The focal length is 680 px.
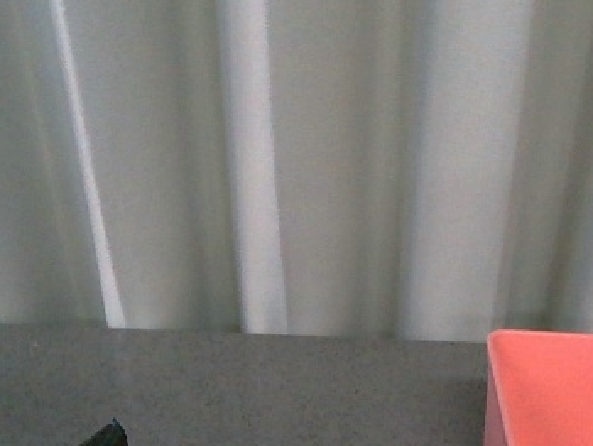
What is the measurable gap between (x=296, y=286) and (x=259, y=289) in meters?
0.037

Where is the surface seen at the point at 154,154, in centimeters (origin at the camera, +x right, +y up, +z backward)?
(-12.3, 5.8, -60.6)

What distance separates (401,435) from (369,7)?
0.339m

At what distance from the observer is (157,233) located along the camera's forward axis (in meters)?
0.638

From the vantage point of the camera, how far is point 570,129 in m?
0.580

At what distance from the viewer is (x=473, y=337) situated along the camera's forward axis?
645 millimetres

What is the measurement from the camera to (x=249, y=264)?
2.079 ft

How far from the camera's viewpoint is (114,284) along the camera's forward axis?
25.63 inches

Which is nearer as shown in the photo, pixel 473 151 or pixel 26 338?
pixel 473 151

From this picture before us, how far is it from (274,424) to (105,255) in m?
0.233

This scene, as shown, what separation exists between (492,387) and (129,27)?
38.8 cm

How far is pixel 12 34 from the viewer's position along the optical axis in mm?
605

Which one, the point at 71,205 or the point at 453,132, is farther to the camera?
the point at 71,205

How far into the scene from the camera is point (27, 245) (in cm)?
67.9

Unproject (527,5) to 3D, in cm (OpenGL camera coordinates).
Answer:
(17.3, 16.2, -50.9)

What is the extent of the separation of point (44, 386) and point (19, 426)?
0.053 meters

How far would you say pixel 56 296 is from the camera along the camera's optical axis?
2.340 ft

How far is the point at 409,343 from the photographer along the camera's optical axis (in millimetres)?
630

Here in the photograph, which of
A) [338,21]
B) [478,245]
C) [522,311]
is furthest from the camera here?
[522,311]

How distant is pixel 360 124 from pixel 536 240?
0.666ft

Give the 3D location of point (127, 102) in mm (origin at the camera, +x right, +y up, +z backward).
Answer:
(-138, 98, -576)

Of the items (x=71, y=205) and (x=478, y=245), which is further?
(x=71, y=205)

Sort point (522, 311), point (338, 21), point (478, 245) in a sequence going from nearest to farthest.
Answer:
point (338, 21) < point (478, 245) < point (522, 311)
